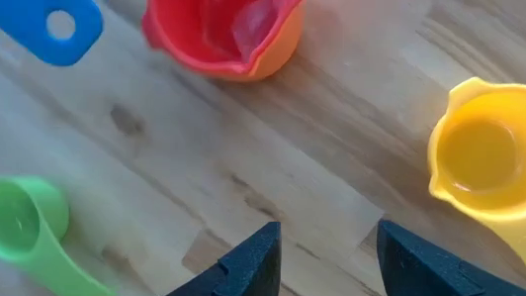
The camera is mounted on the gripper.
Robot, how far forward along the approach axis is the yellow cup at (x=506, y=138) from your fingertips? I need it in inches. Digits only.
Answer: 3.9
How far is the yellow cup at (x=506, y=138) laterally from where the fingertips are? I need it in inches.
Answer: right: 4.6
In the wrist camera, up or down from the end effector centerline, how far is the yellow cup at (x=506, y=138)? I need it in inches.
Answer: up: 0.4
